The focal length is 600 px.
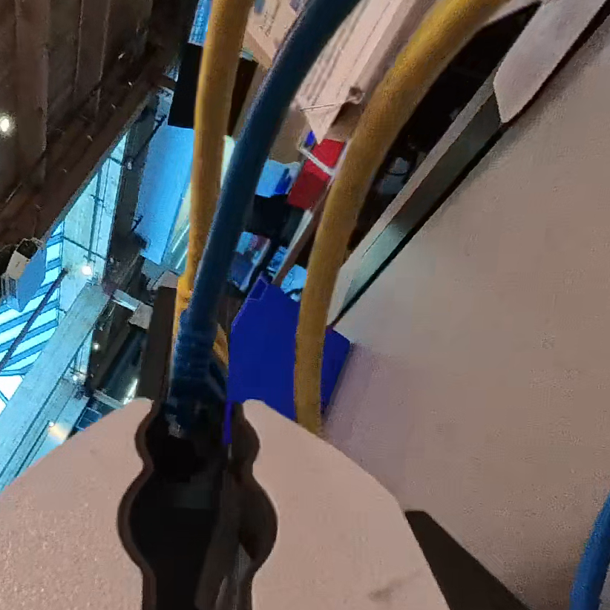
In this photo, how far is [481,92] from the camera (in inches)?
25.57

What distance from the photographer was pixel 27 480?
8.9 centimetres

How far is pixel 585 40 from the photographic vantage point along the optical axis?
0.446 m

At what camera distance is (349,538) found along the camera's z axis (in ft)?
0.281
